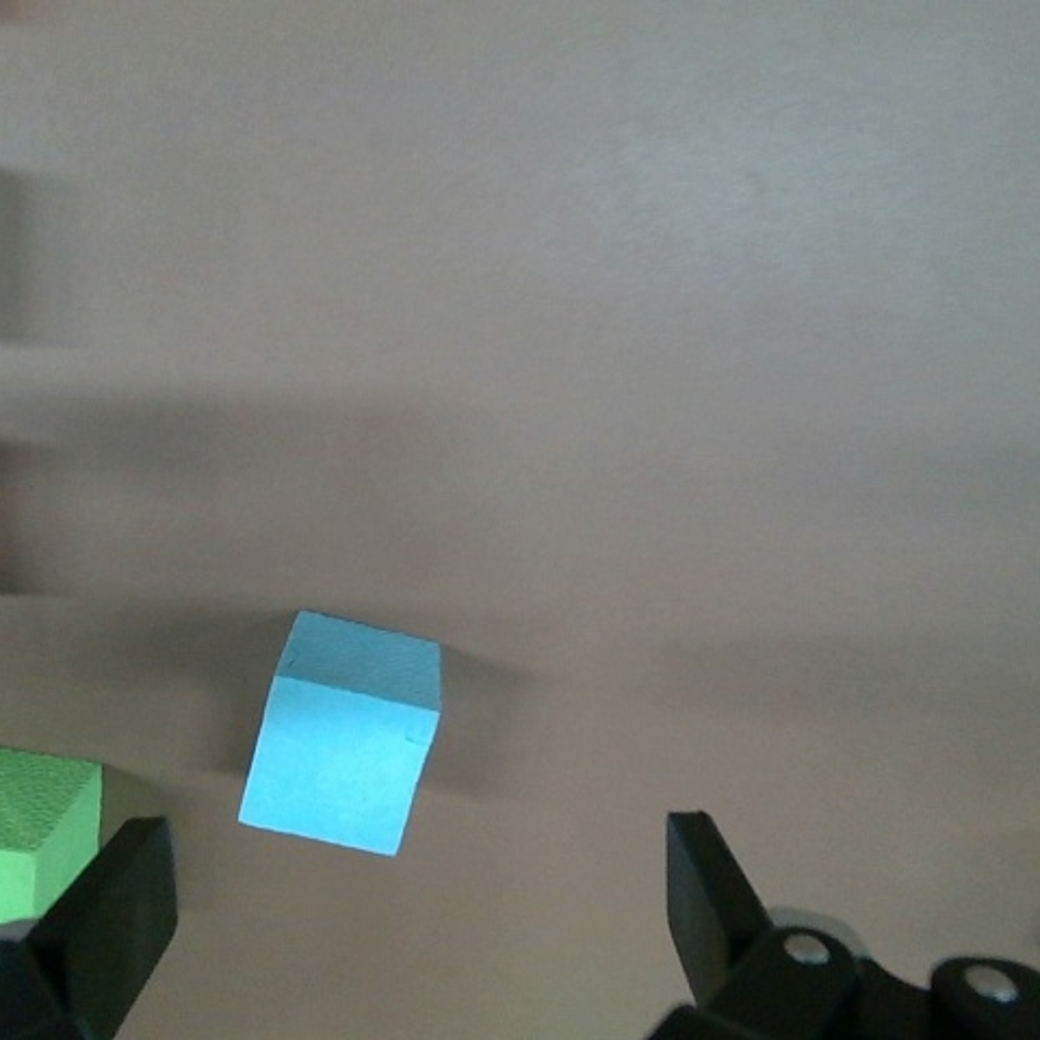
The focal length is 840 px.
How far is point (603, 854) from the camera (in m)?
0.378
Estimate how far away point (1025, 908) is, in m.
0.393
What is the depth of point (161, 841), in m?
0.142
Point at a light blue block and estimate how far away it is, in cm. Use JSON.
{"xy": [354, 703], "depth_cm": 29.3}
